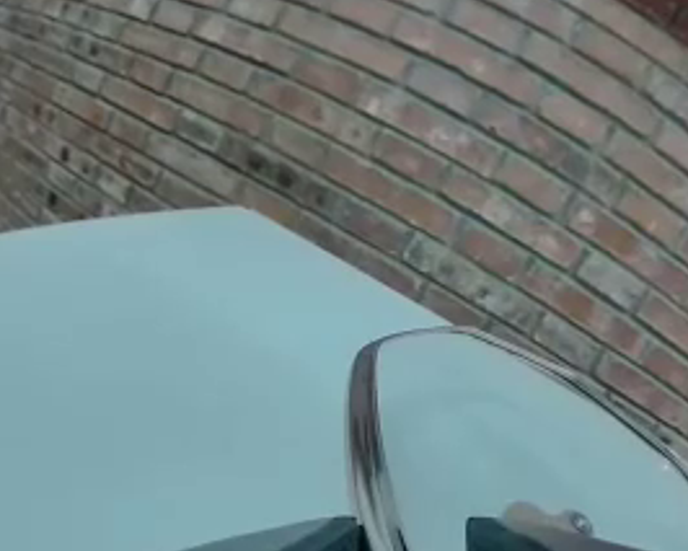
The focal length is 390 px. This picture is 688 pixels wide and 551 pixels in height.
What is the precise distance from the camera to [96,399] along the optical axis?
6.83 inches

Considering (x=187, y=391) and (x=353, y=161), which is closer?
(x=187, y=391)

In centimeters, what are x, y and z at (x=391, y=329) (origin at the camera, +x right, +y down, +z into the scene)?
(4.9, 5.6, 39.9)

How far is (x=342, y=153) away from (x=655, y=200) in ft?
1.58

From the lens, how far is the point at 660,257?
1.565ft

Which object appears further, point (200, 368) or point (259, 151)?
point (259, 151)

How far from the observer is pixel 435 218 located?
1.912 feet

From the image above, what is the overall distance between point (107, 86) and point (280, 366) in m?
0.80

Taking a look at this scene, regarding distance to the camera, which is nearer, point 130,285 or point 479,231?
point 130,285

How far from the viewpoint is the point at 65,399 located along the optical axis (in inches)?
6.47

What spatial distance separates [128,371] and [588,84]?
63.4cm

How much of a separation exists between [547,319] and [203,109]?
26.86 inches

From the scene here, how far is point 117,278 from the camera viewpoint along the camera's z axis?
268 mm

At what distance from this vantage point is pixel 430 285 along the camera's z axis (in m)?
0.60

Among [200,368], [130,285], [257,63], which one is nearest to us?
[200,368]

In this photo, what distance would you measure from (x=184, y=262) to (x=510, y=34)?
1.747 feet

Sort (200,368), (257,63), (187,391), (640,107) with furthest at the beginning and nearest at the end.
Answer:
1. (257,63)
2. (640,107)
3. (200,368)
4. (187,391)

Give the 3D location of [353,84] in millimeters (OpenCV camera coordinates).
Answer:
(8, -297, 589)

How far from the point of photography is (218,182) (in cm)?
69.1

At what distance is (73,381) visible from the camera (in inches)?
6.92

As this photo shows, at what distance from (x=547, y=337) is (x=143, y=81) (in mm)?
865

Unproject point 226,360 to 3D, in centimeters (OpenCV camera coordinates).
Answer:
(-7.6, 5.3, 24.5)

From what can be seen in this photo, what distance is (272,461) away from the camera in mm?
187
